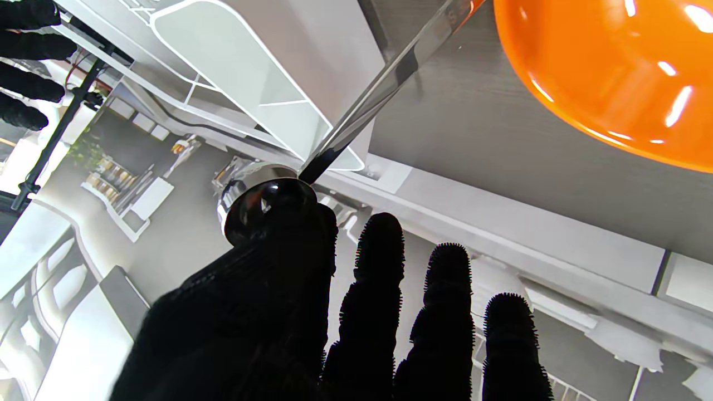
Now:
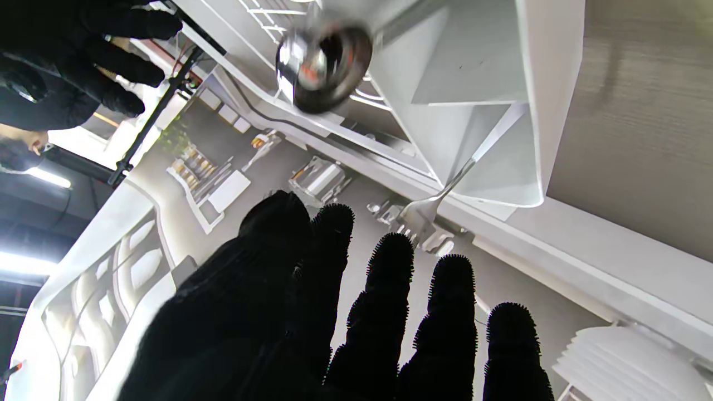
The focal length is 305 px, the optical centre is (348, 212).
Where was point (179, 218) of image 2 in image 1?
[102, 231]
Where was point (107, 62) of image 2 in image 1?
[6, 82]
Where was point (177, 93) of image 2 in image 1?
[84, 105]
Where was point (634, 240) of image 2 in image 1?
[481, 195]
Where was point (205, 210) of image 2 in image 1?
[129, 220]
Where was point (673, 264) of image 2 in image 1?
[505, 209]
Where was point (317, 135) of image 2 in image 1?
[236, 136]
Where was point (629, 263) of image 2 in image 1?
[478, 213]
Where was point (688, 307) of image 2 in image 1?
[514, 238]
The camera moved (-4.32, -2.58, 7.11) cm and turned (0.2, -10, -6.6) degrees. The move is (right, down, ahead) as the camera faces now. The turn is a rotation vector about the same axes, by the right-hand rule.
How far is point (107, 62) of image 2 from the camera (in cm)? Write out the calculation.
In image 1: (6, 82)
Lens distortion: too large to triangulate
Depth by eye ≈ 25.6 cm
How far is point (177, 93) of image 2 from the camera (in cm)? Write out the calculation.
In image 1: (84, 105)
Lens distortion: small
Without the rotation = (84, 105) rotated by (-0.2, 10, 6.6) degrees = (177, 95)
Disparity in y = 95 − 93 = 2 px, too small to triangulate
Depth by eye ≈ 161.6 cm
